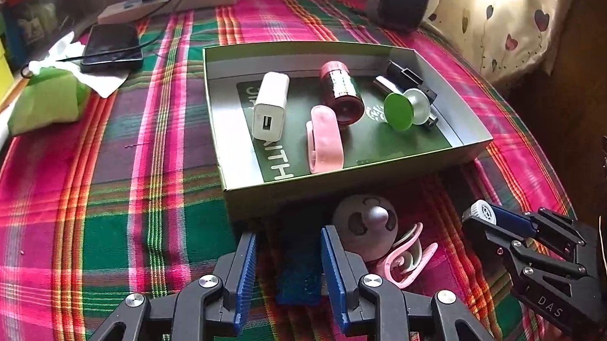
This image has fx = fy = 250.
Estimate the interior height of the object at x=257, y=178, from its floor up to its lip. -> About 0.035 metres
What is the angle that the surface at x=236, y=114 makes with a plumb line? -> About 89 degrees
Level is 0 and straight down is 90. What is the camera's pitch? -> About 53 degrees
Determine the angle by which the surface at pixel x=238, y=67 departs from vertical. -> About 10 degrees
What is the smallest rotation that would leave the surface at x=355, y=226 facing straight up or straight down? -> About 23 degrees
